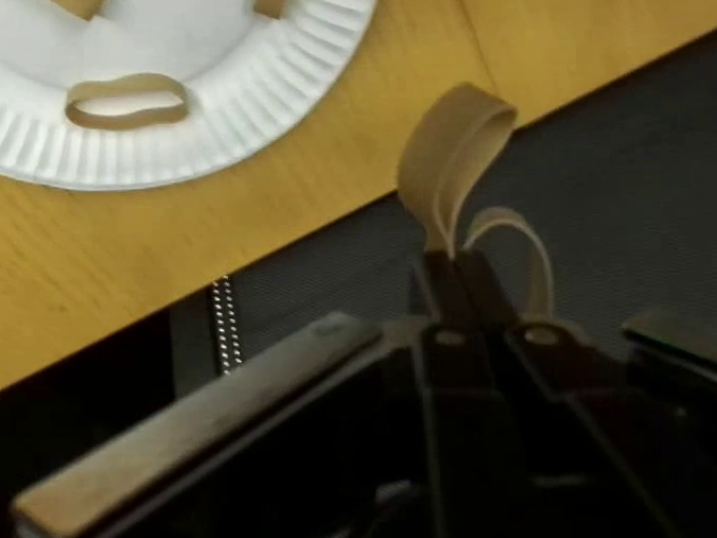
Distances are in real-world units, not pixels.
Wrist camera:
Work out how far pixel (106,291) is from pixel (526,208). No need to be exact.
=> about 24 cm
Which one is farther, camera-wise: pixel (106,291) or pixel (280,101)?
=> pixel (106,291)
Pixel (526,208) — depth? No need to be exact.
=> about 43 cm
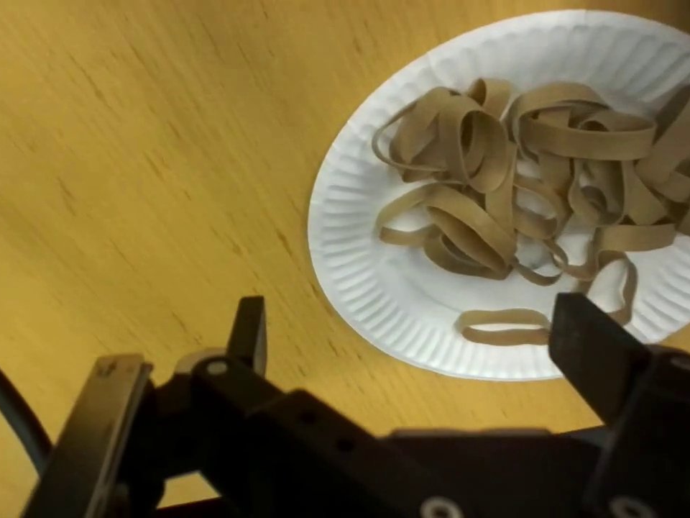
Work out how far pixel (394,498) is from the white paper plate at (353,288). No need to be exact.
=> about 25 cm
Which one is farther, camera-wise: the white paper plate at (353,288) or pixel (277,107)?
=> the white paper plate at (353,288)
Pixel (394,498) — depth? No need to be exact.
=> about 7 cm
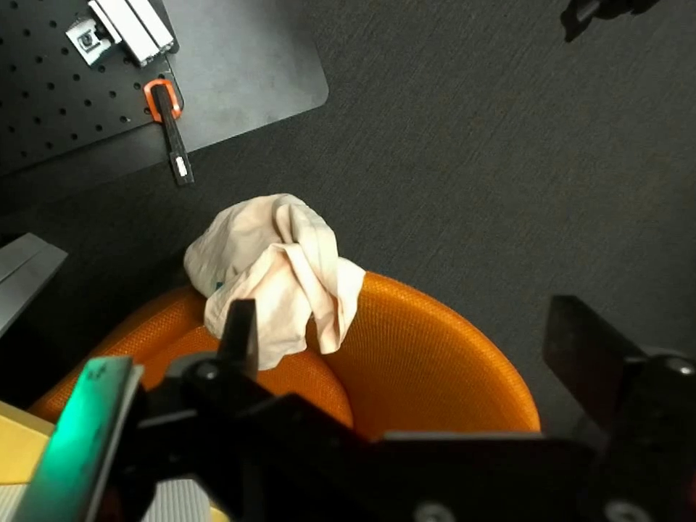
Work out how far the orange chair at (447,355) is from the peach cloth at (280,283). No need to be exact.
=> about 26 cm
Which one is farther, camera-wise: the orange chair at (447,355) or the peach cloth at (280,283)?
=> the orange chair
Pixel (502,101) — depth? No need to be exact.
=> about 145 cm
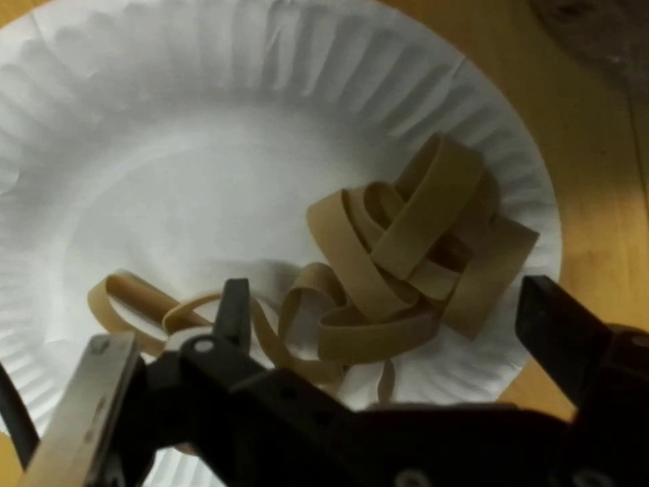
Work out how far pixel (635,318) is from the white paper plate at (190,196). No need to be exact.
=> about 18 cm
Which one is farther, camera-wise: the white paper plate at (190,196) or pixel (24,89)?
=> the white paper plate at (190,196)
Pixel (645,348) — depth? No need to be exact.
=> about 11 cm
